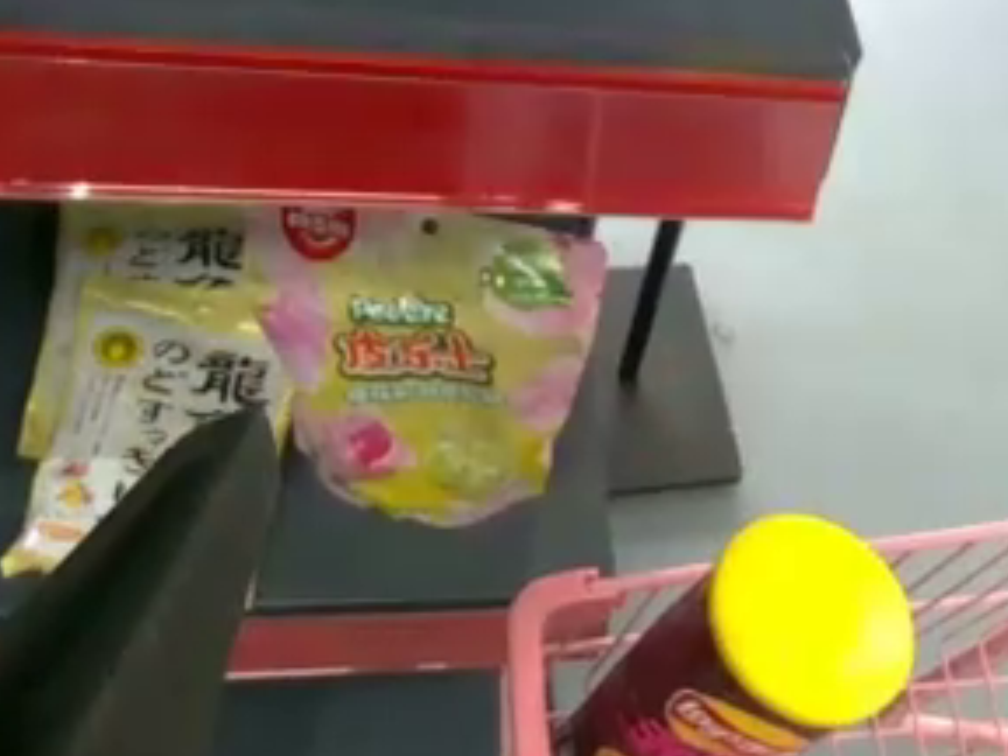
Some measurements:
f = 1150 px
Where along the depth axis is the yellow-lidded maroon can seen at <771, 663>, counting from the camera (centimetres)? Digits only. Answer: 32.5
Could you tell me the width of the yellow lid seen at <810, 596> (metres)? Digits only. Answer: 0.063
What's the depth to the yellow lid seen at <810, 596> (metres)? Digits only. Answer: 0.333
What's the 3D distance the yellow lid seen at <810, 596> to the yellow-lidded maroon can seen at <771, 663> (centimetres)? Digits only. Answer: 2.3
